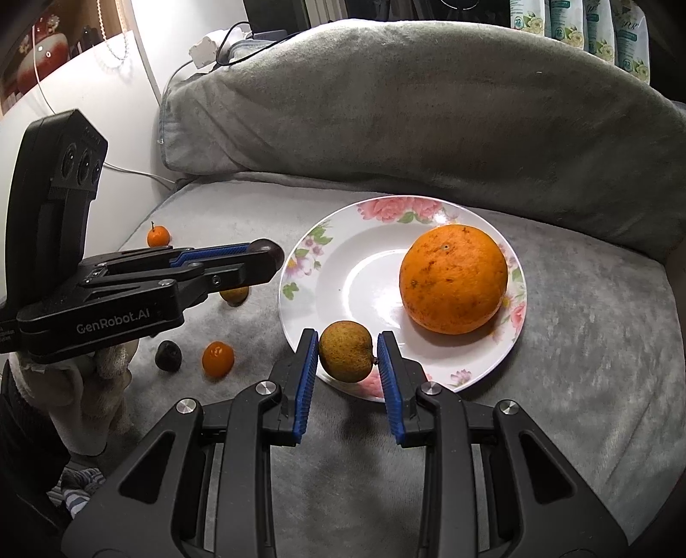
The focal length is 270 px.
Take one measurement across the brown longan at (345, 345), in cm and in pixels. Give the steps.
Physical span ≈ 3.0 cm
Endpoints: (341, 320), (351, 383)
Span in pixels = sqrt((351 - 341)^2 + (383 - 320)^2) = 64 px
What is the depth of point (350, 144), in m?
0.26
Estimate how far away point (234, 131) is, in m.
0.32
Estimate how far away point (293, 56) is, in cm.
20.7
